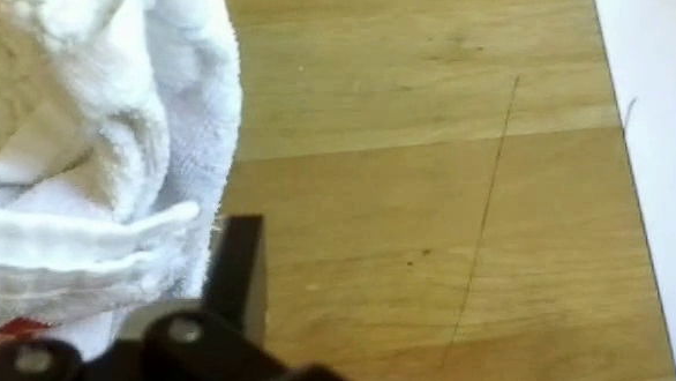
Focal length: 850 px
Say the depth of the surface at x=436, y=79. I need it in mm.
approximately 292mm
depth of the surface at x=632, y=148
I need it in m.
approximately 0.311m
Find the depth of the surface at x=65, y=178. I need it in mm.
approximately 230mm
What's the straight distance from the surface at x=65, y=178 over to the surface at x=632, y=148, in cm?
approximately 20.0cm
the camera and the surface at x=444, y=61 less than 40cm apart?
yes
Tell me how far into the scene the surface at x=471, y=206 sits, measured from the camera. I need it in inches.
approximately 12.3in
